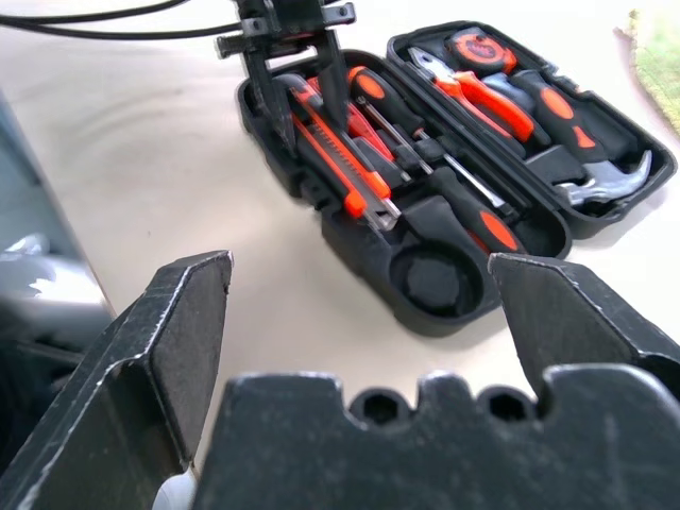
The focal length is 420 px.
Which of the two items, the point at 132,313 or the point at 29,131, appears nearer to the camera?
the point at 132,313

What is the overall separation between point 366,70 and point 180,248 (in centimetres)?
21.2

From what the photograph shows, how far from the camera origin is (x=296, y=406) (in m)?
0.050

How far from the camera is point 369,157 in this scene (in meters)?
0.293

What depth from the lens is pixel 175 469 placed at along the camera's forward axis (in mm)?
68

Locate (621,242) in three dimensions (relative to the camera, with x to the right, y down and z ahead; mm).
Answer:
(198, -8, 286)

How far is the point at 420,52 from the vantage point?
0.376m

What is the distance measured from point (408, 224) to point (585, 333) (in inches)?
8.01

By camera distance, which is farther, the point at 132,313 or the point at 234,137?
the point at 234,137

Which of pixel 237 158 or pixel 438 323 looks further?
pixel 237 158

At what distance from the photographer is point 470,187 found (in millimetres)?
296

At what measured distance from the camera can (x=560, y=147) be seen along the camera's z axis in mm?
326

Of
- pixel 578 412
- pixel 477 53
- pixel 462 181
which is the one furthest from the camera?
pixel 477 53

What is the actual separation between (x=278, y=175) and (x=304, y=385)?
0.249m

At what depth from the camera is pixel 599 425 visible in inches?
1.84

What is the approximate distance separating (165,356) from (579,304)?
0.067m

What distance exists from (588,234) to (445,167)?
0.354 feet

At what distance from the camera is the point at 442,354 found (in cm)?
23.3

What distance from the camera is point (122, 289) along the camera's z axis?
0.784 ft

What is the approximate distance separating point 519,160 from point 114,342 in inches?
11.93

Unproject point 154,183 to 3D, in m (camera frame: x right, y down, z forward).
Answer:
(-0.125, -0.049, 0.287)

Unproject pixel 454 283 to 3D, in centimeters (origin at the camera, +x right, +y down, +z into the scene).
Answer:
(7.1, 1.7, 25.0)

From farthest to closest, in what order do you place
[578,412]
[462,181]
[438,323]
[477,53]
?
[477,53] → [462,181] → [438,323] → [578,412]
